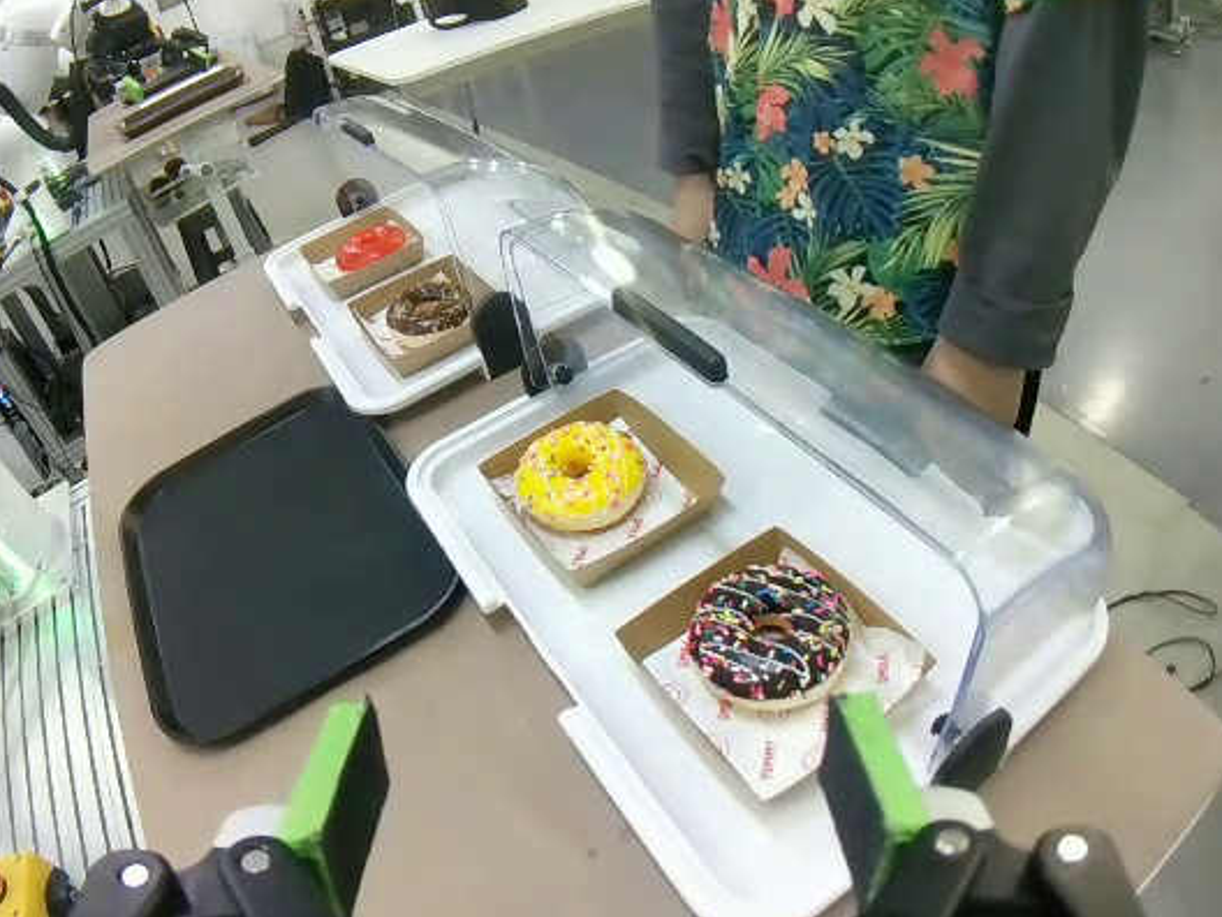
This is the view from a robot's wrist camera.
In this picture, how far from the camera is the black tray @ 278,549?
65.2 cm
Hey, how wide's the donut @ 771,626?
8.4 cm
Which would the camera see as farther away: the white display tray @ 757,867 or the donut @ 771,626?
The donut
